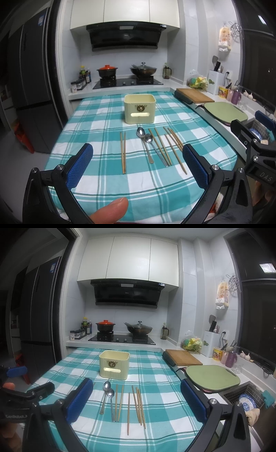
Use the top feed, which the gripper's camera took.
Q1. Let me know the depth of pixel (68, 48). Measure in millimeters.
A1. 762mm

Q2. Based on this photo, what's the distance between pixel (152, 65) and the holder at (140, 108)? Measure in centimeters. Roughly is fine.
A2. 115cm

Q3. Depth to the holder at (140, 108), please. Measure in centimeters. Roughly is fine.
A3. 52cm

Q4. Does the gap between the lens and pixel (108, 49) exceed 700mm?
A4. yes

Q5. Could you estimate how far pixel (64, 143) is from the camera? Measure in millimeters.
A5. 412mm

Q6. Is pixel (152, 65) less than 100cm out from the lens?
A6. no

